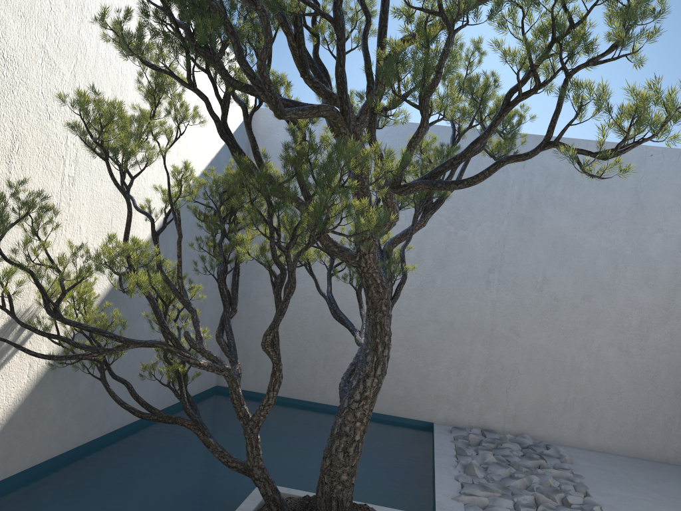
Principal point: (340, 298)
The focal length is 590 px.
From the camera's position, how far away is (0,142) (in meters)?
2.59

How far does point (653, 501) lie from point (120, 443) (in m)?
3.61

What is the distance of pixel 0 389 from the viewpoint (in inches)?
110

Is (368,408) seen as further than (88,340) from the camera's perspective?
No

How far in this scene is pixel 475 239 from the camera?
543cm

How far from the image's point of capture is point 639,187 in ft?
17.1

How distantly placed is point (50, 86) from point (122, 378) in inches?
57.9

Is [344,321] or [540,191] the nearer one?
[344,321]

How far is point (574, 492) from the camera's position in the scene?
387 centimetres

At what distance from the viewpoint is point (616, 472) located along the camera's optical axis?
466cm

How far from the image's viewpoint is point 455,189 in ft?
6.30

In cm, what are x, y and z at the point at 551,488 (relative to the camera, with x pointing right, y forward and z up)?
(139, 387, -125)

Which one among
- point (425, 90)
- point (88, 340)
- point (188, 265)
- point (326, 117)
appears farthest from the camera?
point (188, 265)

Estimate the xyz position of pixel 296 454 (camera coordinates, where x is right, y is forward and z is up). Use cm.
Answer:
(-31, 412, -110)

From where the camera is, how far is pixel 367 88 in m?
2.14

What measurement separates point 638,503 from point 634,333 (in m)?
1.77

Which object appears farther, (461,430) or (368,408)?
(461,430)

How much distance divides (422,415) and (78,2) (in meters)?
4.20

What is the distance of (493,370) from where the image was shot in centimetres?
542

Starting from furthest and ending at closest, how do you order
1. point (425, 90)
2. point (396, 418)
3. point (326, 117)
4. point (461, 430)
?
point (396, 418) → point (461, 430) → point (326, 117) → point (425, 90)

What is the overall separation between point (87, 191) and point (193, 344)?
1.24 meters

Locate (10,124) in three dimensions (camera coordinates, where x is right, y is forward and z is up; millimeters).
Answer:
(-1474, 2630, 775)

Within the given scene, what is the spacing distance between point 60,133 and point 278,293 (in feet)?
5.12
